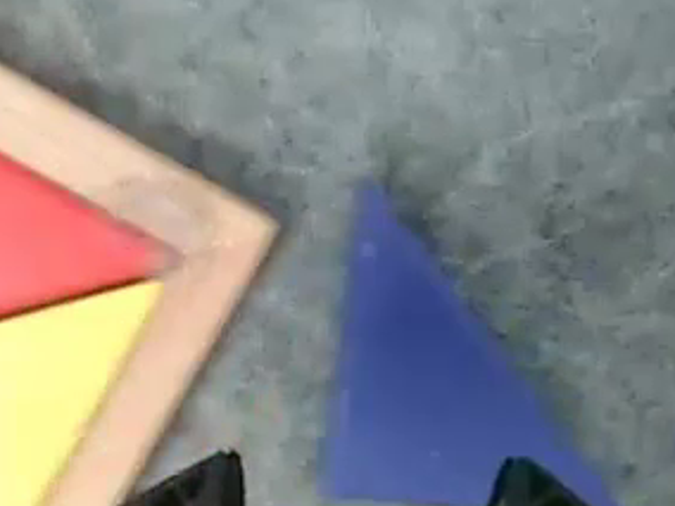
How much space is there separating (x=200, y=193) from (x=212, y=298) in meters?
0.015

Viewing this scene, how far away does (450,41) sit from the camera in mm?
163

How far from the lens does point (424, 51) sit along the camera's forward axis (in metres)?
0.163

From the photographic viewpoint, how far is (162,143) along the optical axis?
0.161 metres

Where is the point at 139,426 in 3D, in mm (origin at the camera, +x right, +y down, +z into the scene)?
(-29, 26, 157)

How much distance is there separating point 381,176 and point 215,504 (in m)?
0.064

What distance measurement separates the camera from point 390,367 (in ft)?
0.525

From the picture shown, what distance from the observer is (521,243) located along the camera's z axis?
16.7 cm

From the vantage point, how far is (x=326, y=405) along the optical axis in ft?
0.554

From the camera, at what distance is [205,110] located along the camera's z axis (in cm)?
16.1

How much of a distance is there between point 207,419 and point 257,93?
0.168 feet

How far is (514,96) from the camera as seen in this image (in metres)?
0.165

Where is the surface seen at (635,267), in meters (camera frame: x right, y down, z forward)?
(0.047, 0.002, 0.169)

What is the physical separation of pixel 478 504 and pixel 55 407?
0.066 metres

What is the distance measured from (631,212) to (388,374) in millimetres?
46

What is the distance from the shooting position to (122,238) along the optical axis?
153 millimetres

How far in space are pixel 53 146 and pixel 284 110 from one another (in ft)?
0.112

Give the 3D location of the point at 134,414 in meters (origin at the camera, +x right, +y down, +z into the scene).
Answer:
(-0.030, 0.024, 0.157)
